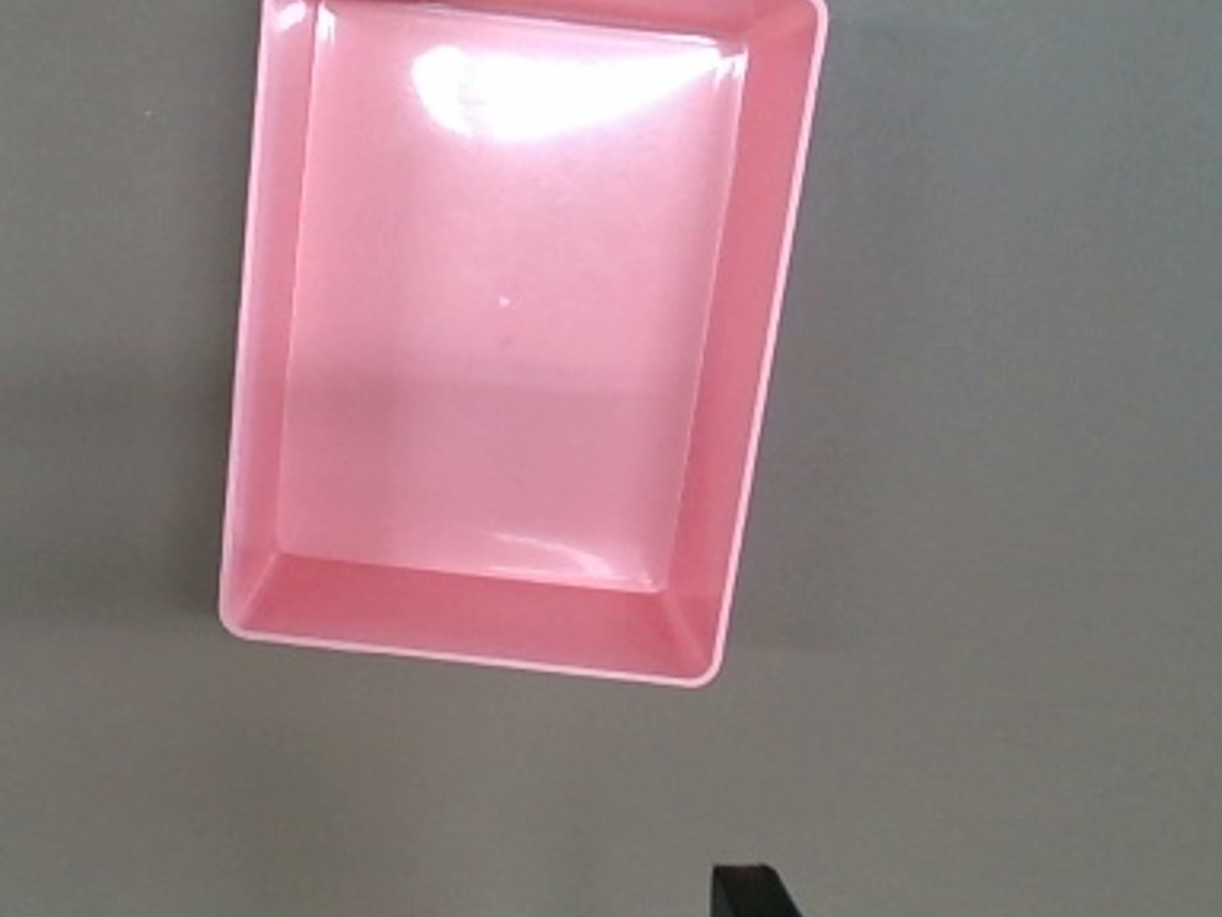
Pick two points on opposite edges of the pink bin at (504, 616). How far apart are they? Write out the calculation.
Physical size ≈ 24.5 cm
Edges: (243, 282), (775, 340)
Apparent size = sqrt((775 - 243)^2 + (340 - 282)^2) = 535 px
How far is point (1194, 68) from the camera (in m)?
0.61
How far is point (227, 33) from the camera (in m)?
0.62
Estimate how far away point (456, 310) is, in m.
0.65
